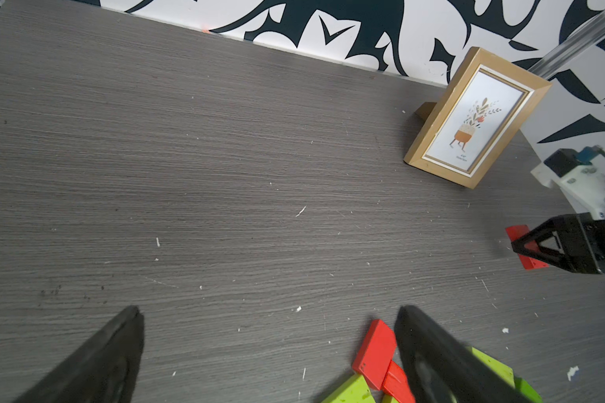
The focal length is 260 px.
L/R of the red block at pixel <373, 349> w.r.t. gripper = Right
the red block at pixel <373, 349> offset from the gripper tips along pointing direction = 0.117 meters
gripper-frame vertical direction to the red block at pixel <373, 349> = Down
